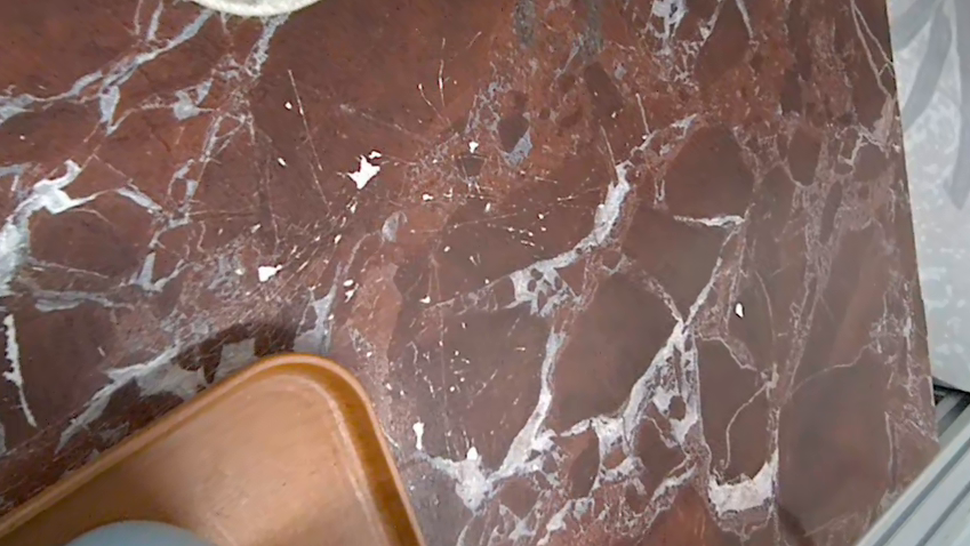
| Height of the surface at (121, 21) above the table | 0.0 centimeters |
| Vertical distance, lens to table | 25.6 centimeters |
